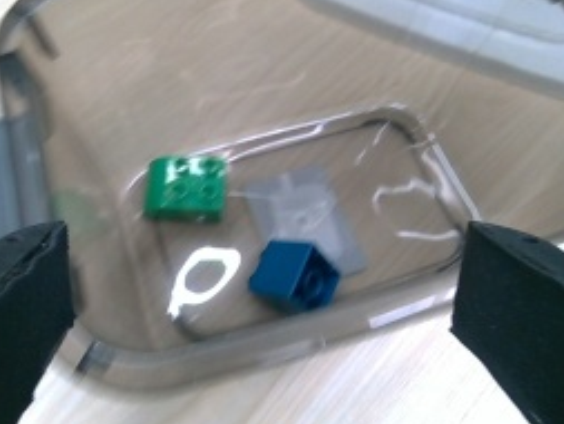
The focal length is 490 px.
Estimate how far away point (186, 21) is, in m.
0.220
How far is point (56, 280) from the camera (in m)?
0.089
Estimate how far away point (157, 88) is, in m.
0.326
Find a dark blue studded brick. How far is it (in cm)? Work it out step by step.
Pixel: (297, 275)
Opposite edges: (258, 259), (334, 293)
Size in the image = √((334 − 258)² + (293 − 259)²) = 83 px
Real size ≈ 4.2 cm
Distance = focal length × real size ÷ size in the image = 490 × 4.2 ÷ 83 = 24.8 cm
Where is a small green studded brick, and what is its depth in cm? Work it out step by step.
Pixel: (183, 190)
Opposite edges: (146, 189), (226, 189)
Size in the image = 226 − 146 = 80 px
Real size ≈ 4.5 cm
Distance = focal length × real size ÷ size in the image = 490 × 4.5 ÷ 80 = 27.6 cm
